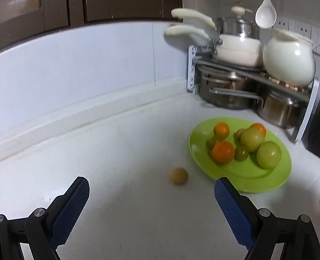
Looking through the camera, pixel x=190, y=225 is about 189 millimeters away.
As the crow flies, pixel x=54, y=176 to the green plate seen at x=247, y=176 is 347 millimeters.
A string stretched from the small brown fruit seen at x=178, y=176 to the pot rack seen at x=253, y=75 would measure 319 millimeters.
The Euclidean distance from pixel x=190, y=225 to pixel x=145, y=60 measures 421 millimeters.
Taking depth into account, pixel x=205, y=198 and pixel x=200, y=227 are 49 millimeters apart.
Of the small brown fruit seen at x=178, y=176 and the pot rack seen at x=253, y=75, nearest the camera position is the small brown fruit.
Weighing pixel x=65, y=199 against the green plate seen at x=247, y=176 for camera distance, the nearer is pixel x=65, y=199.
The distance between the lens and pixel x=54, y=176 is 253 millimeters.
